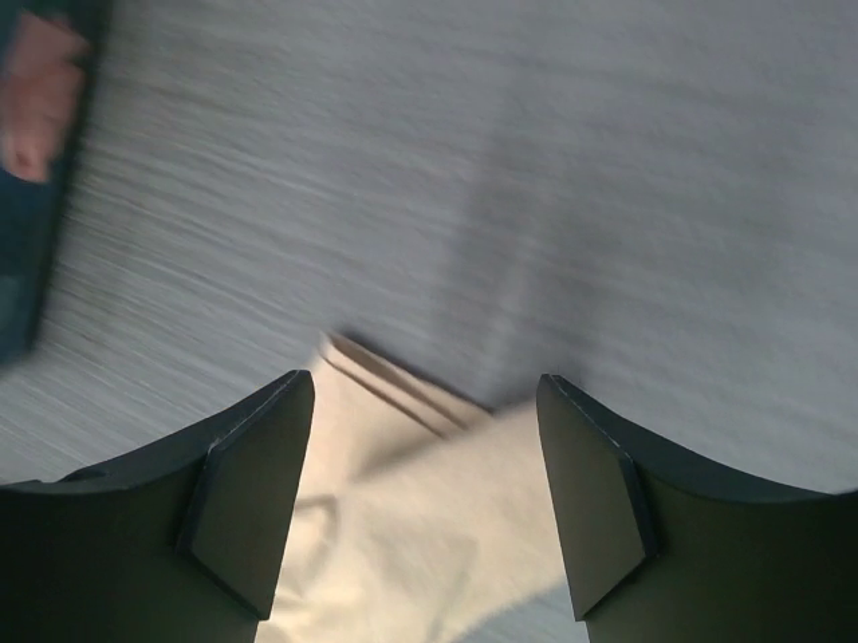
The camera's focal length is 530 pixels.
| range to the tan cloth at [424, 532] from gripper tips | 4.2in |
